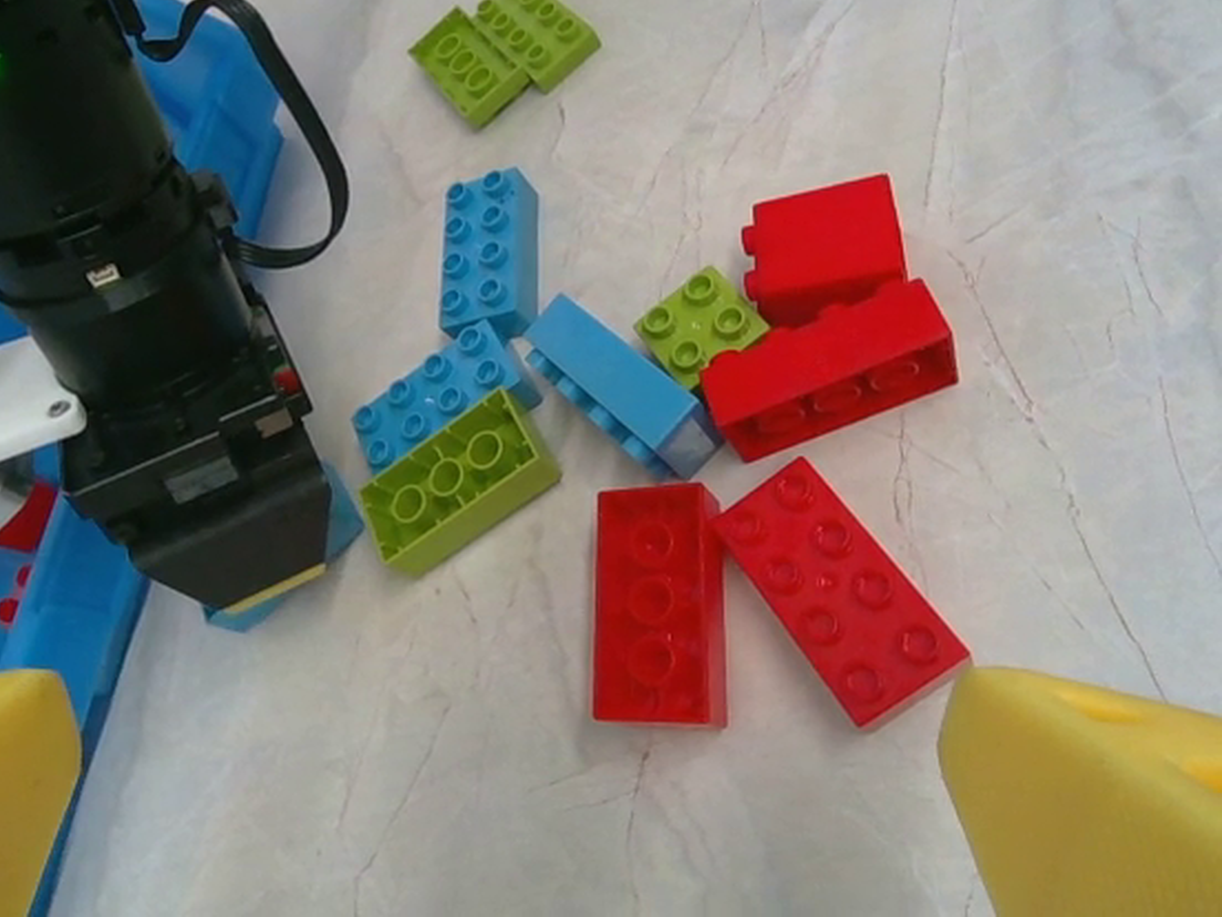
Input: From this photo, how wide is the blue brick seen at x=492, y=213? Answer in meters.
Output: 0.035 m.
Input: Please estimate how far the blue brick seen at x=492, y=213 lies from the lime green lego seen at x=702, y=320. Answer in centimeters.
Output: 9.9 cm.
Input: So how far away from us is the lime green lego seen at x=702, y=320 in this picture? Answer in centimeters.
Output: 26.7 cm.
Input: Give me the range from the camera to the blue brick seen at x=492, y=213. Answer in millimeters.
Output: 326 mm.
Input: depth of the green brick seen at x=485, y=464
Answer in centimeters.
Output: 29.3 cm.
